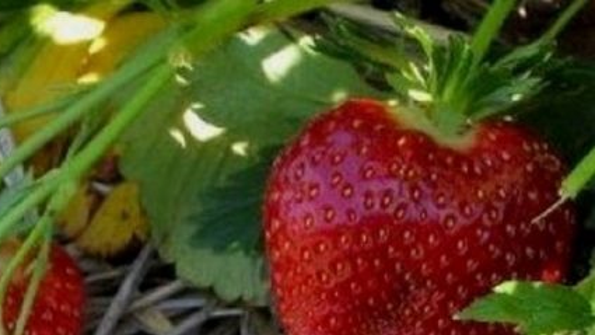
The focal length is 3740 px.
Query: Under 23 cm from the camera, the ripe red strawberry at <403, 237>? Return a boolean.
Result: False
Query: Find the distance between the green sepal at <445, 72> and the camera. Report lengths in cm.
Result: About 54.8 cm
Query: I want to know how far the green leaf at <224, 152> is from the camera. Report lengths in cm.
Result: About 59.5 cm
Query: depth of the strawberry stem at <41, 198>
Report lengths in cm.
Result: About 54.5 cm
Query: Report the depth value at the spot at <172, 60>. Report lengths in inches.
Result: About 21.5 in
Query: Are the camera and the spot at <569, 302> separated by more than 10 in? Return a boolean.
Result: True
